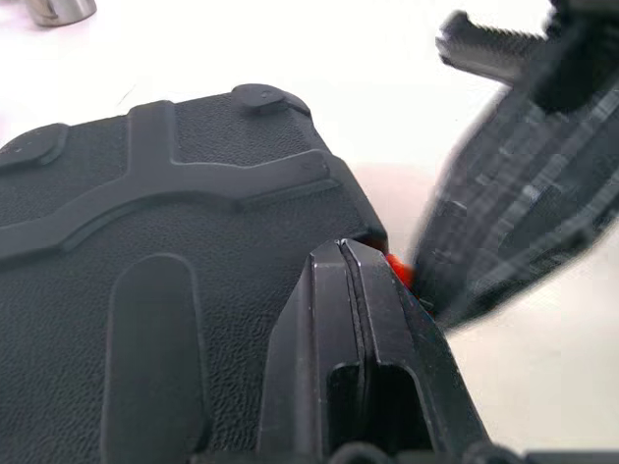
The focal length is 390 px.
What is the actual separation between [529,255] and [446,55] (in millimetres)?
70

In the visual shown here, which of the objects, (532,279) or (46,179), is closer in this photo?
(532,279)

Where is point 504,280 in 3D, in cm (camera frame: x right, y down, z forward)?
(3.8, 0.9, 7.5)

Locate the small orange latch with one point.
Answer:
[397, 269]

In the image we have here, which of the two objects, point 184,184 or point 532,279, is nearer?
point 532,279

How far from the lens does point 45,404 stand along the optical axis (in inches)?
3.50

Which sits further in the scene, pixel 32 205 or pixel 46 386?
pixel 32 205

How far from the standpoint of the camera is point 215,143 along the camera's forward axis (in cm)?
15.3

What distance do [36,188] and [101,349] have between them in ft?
0.269

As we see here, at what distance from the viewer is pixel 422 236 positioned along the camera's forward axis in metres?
0.087

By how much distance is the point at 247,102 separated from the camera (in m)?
0.161

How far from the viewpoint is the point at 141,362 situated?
0.092 metres

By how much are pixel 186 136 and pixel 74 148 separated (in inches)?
1.85

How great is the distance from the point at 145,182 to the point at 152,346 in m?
0.064

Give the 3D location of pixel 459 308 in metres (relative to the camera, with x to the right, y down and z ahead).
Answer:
(0.031, 0.016, 0.079)

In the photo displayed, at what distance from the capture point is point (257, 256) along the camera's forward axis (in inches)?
4.53

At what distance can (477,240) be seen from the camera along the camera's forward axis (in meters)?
0.078

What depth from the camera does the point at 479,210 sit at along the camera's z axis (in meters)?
0.078
